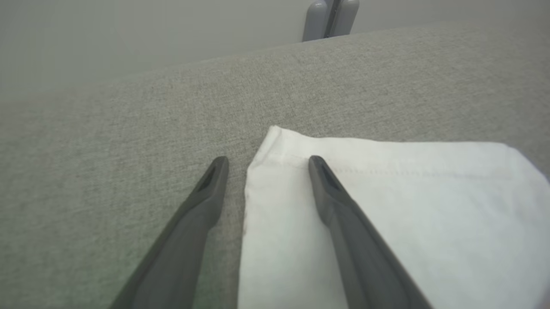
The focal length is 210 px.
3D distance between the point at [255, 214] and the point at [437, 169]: 3.7 in
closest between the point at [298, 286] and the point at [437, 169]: The point at [298, 286]
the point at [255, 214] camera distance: 3.8 in
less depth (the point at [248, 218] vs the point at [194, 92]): The point at [248, 218]
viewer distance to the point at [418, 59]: 5.9 in
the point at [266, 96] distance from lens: 5.3 in
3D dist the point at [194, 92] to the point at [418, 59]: 6.3 in
